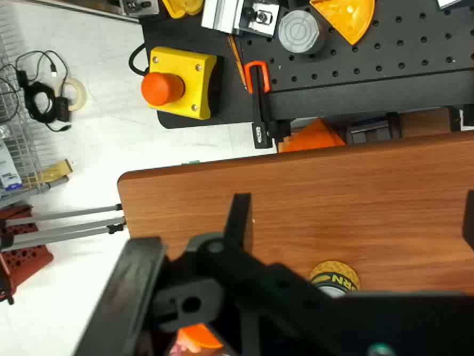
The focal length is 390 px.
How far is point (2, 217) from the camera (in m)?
1.435
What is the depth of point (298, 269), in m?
0.502
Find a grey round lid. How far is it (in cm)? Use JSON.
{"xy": [298, 28], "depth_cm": 42.6}
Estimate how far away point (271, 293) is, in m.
0.087
